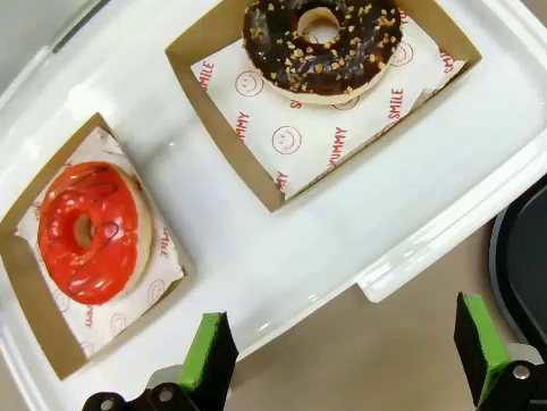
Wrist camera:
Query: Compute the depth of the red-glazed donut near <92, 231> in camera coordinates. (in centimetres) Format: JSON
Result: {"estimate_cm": 26.1}
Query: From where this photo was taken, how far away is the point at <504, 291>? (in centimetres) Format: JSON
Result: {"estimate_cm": 20.5}
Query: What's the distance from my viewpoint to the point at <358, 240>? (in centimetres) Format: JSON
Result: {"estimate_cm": 23.2}
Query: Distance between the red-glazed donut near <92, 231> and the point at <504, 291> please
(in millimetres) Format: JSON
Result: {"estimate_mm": 261}
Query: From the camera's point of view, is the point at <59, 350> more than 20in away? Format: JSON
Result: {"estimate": false}
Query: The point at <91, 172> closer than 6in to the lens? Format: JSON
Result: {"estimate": false}
